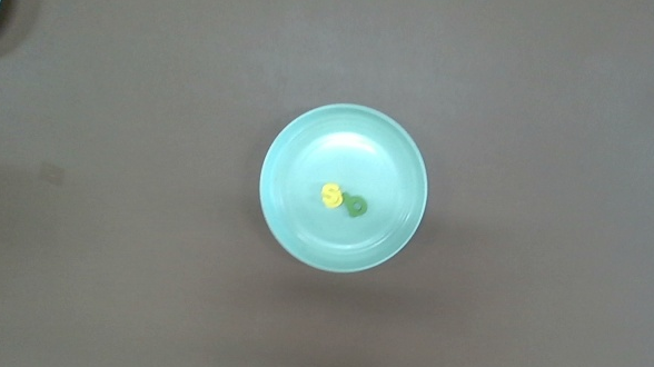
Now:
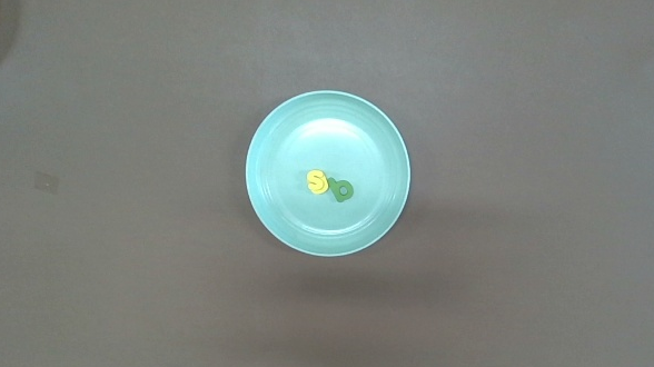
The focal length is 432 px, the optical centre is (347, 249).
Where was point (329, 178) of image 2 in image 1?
[344, 192]
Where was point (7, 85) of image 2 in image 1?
[21, 71]
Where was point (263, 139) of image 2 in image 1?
[280, 148]
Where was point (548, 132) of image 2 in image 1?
[566, 164]
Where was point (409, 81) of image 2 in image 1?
[433, 102]
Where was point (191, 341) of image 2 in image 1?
[188, 347]
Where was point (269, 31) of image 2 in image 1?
[296, 40]
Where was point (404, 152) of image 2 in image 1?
[422, 173]
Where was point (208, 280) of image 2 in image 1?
[211, 286]
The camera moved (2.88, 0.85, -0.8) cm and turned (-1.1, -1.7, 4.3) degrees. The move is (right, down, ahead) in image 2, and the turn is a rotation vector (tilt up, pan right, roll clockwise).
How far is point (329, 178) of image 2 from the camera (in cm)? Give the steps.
In image 1: (344, 192)
Lens distortion: small
With the camera's turn undone = (344, 192) rotated by (1.1, 1.7, -4.3) degrees = (352, 183)
Parallax in x = 352 - 329 = 23 px
Pixels from centre = 352 - 347 = 5 px
Depth = (focal length × move right - pixels from centre × move ahead) / parallax = (432 × 2.88 - 5 × (-0.8)) / 23 = (1244.16 - (-4)) / 23 = 1248.16 / 23 = 54.3 cm
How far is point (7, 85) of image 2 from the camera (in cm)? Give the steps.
In image 1: (21, 71)
Lens distortion: small
With the camera's turn undone = (21, 71) rotated by (1.1, 1.7, -4.3) degrees = (26, 89)
Parallax in x = 26 - 7 = 19 px
Pixels from centre = 26 - 347 = -321 px
Depth = (focal length × move right - pixels from centre × move ahead) / parallax = (432 × 2.88 - (-321) × (-0.8)) / 19 = (1244.16 - 256.8) / 19 = 987.36 / 19 = 52.0 cm
